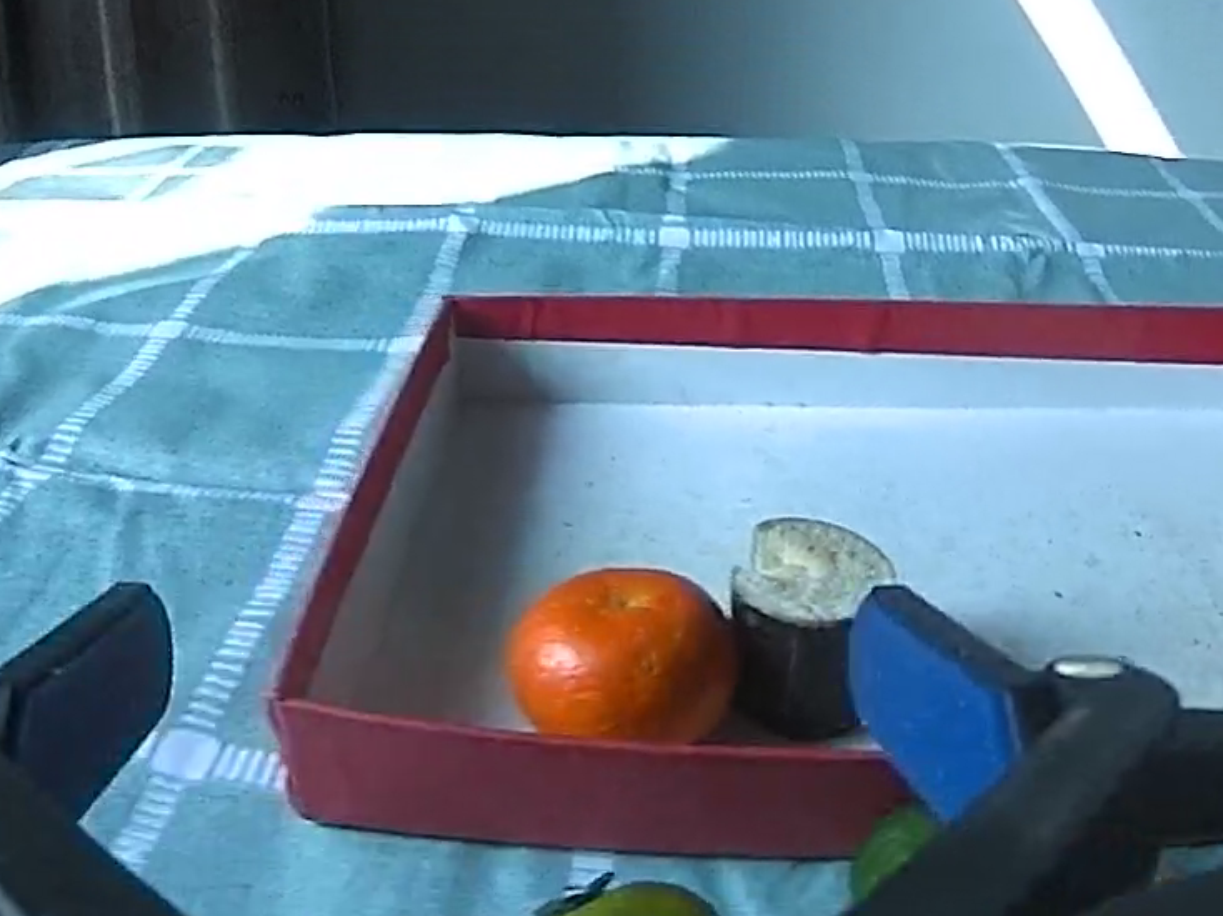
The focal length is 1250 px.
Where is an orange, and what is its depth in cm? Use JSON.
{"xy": [617, 655], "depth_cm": 22.8}
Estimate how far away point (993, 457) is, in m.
0.341
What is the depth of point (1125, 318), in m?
0.358
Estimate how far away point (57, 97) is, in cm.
100.9
